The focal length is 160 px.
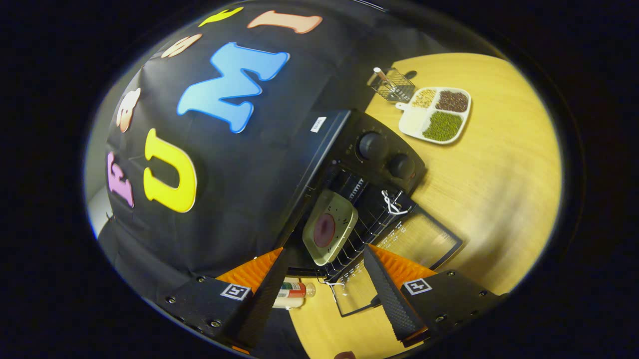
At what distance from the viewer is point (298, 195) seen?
185mm

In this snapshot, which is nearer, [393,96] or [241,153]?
[393,96]

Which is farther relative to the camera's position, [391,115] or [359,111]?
[391,115]

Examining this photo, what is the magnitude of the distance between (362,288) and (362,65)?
2.153 ft

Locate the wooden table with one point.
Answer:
[494, 170]

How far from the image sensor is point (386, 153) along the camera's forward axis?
177 mm

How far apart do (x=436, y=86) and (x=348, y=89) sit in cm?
26.5

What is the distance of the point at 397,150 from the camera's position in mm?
194

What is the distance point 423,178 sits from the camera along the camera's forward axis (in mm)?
239

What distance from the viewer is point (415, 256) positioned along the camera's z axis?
16.1 cm

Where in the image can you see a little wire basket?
[392, 84]

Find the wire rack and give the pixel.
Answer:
(372, 224)

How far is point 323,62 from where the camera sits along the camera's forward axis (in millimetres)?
343

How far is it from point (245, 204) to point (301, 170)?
41.2 centimetres

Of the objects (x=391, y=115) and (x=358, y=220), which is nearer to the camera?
(x=358, y=220)

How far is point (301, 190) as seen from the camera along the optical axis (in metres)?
0.184

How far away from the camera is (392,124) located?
350 millimetres

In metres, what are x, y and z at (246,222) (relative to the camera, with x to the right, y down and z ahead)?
(-0.286, 0.174, 0.556)

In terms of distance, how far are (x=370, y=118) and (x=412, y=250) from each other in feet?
0.651

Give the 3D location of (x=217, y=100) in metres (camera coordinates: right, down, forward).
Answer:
(-0.296, -0.267, 0.326)

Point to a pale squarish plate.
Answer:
[330, 227]
